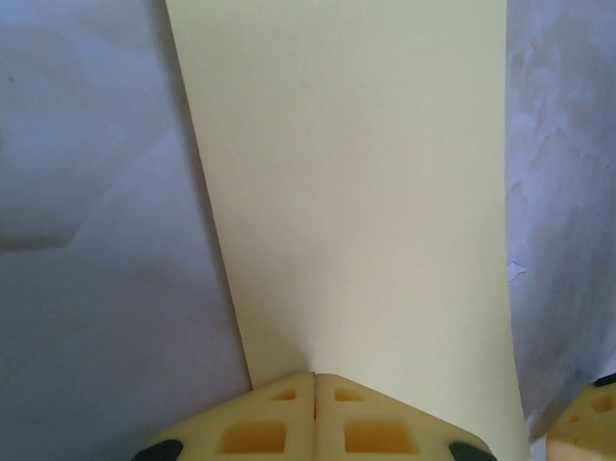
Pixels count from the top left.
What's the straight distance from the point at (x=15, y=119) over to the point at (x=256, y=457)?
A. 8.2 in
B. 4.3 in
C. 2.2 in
C
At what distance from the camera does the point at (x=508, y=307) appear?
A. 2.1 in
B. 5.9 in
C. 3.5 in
B
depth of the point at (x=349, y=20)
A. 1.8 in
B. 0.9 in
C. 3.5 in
C
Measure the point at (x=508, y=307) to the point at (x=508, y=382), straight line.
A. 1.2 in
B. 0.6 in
A
